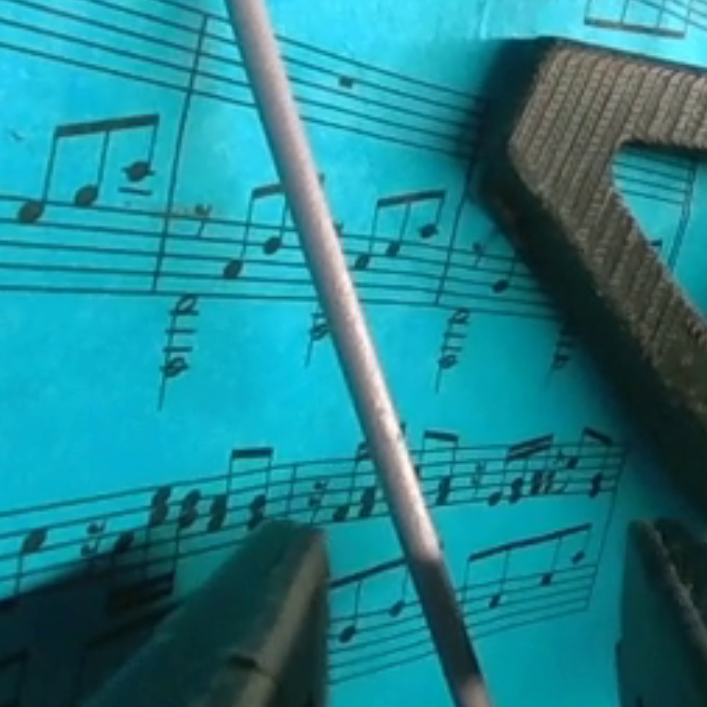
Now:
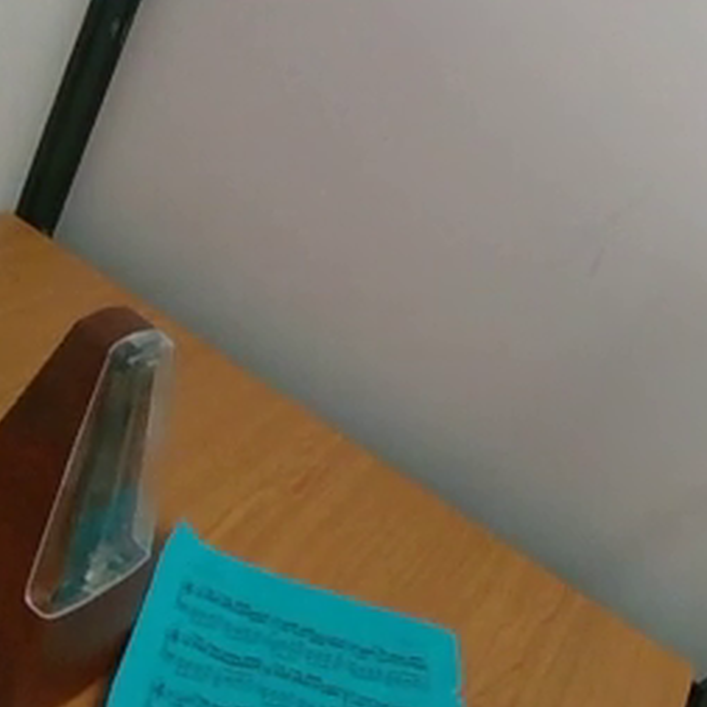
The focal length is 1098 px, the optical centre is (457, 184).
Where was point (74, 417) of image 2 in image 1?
out of view
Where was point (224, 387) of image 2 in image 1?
out of view
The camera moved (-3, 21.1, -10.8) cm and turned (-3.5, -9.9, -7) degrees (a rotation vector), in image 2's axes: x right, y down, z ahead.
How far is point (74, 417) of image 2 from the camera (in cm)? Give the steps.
In image 1: out of view, so can't triangulate
Depth ≈ 51.5 cm
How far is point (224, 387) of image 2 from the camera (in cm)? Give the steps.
In image 1: out of view, so can't triangulate
Depth ≈ 88.4 cm
